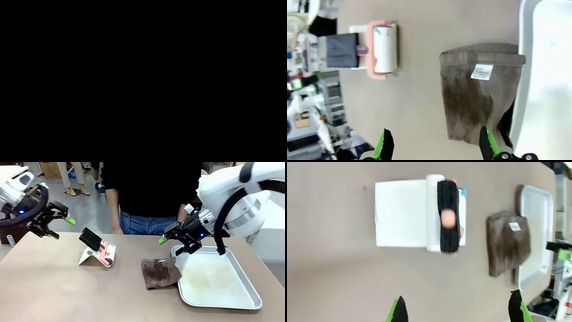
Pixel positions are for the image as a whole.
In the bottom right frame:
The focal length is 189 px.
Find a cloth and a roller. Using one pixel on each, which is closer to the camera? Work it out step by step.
Cloth: at (507, 243), depth ≈ 49.4 cm
Roller: at (447, 218), depth ≈ 19.9 cm
Compare the depths: 19.9 < 49.4
Closer to the camera: roller
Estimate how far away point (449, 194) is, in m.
0.195
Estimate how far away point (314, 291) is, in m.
0.234
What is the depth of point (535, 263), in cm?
69.8
